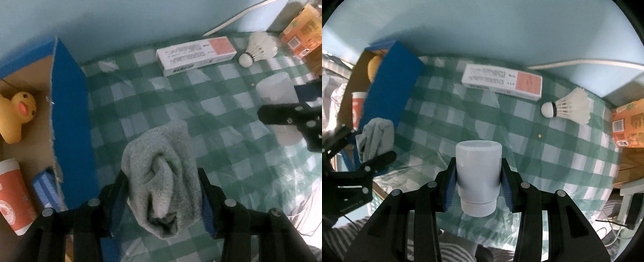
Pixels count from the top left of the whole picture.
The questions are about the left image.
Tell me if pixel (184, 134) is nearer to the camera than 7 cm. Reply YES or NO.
NO
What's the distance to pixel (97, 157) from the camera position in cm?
I'd say 22.8 cm.
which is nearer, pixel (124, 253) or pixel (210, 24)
Pixel (124, 253) is the nearer one.
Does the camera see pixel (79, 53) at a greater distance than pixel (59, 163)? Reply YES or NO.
YES
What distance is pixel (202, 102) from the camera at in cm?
I'd estimate 24.6 cm.
